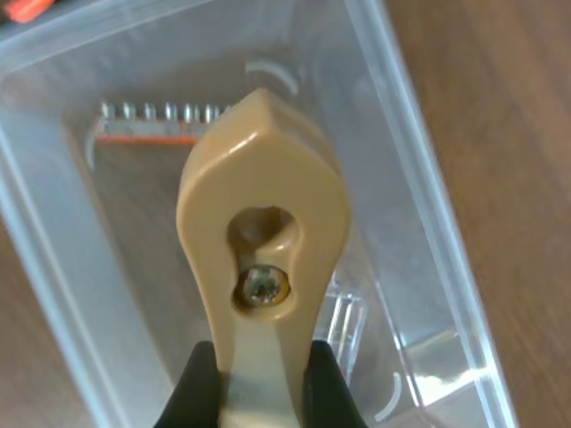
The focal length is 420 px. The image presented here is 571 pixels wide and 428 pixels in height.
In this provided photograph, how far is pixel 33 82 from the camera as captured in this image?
259 millimetres

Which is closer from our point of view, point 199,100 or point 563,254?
point 199,100

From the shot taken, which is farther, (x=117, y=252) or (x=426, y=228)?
(x=426, y=228)

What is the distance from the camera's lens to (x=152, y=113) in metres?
0.276

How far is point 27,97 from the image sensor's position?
0.259m

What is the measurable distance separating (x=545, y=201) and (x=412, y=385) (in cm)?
18.0

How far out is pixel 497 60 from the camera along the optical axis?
1.088 ft

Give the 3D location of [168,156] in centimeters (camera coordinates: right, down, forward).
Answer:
(-8.0, -3.9, 28.0)

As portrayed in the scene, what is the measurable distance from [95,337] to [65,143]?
0.131 meters

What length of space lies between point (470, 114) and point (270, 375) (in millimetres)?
308

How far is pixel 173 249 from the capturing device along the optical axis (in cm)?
28.4

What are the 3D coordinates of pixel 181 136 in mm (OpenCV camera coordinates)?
(-71, -52, 281)

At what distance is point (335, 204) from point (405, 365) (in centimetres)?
29.8

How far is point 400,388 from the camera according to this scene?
326mm

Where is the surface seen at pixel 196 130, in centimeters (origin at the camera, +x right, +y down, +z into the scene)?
(-6.1, -5.7, 28.2)

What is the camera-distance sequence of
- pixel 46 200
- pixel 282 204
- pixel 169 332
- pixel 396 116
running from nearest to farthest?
pixel 282 204 → pixel 46 200 → pixel 169 332 → pixel 396 116

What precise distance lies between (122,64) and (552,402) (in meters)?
0.420

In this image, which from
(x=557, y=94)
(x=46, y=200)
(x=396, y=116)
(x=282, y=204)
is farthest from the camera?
(x=557, y=94)

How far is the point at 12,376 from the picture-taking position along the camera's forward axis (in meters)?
0.264

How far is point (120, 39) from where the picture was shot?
0.270m

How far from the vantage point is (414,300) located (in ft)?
1.067

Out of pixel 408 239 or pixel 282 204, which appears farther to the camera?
pixel 408 239

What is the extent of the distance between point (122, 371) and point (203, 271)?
0.829 feet
